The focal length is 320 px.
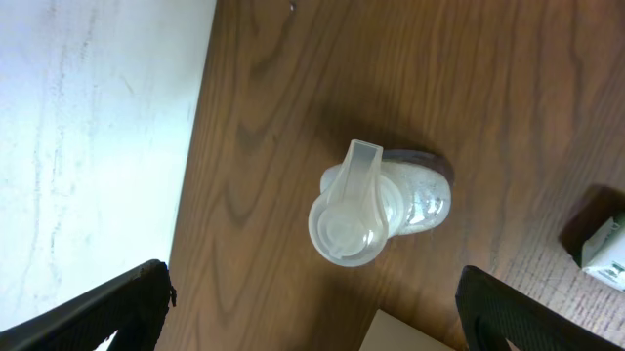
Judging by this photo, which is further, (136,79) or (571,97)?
(136,79)

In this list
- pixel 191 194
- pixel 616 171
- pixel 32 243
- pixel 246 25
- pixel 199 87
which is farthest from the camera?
pixel 191 194

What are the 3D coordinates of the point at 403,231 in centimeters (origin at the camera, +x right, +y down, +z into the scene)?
(5.4, 3.3, 18.1)

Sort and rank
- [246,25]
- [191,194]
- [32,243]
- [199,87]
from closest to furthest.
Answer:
[32,243] < [246,25] < [199,87] < [191,194]

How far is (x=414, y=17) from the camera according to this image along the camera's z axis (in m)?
0.261

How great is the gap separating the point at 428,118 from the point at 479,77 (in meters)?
0.048

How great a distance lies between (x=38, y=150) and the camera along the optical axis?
0.802 ft

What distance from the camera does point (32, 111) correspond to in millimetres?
233

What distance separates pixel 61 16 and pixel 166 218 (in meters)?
0.239

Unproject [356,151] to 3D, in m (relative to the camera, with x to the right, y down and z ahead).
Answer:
(0.019, -0.009, 0.129)

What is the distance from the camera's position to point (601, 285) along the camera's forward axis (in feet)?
0.760

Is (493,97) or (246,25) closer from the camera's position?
(493,97)

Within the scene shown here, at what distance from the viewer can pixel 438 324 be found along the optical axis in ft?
0.942

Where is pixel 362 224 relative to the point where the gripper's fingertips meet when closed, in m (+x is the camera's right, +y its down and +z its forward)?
(0.022, -0.014, 0.038)

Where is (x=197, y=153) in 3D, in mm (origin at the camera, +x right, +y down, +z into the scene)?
(-136, -25, 384)

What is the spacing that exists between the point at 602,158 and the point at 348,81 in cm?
20.0

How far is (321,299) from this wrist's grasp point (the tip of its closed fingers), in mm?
263

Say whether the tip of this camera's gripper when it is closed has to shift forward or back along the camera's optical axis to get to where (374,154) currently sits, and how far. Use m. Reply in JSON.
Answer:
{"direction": "forward", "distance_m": 0.032}

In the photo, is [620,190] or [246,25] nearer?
[620,190]

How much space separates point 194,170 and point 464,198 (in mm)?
300

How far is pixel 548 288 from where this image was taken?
246 mm

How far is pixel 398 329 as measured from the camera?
0.291m

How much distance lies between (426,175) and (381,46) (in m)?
0.147

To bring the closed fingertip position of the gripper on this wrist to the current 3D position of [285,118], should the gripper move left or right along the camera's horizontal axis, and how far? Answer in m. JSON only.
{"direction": "left", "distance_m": 0.024}

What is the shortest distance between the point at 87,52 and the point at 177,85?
96 millimetres

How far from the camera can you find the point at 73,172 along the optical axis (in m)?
0.273

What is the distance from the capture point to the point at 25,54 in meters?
0.218
